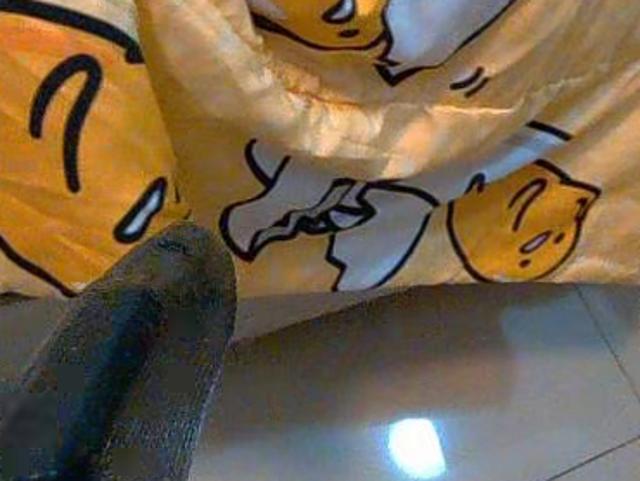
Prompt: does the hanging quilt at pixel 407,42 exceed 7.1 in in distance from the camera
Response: yes

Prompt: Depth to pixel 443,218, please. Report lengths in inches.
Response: about 21.4 in

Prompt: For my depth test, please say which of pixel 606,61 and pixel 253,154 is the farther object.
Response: pixel 606,61

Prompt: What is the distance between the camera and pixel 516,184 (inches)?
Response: about 22.1 in

